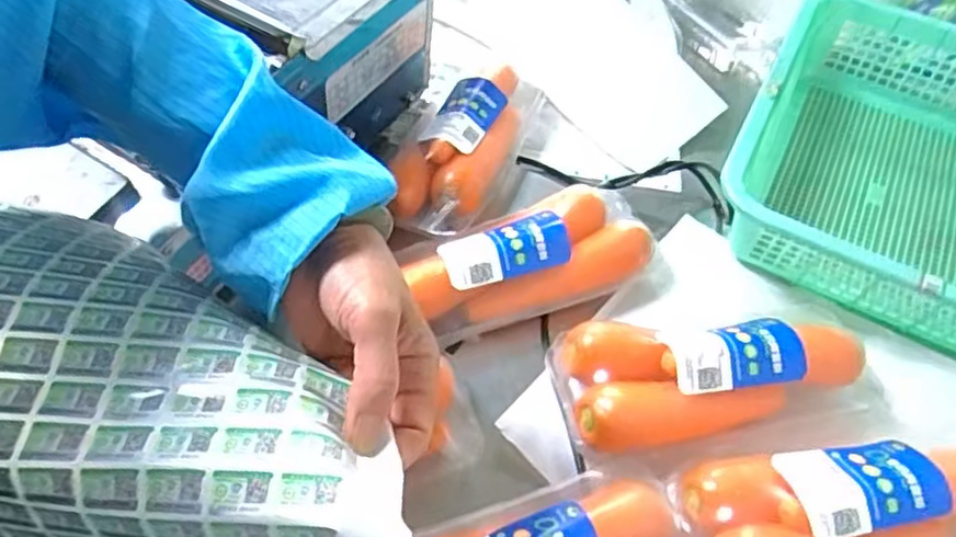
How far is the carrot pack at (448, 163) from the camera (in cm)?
67.6
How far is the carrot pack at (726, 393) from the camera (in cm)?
52.0
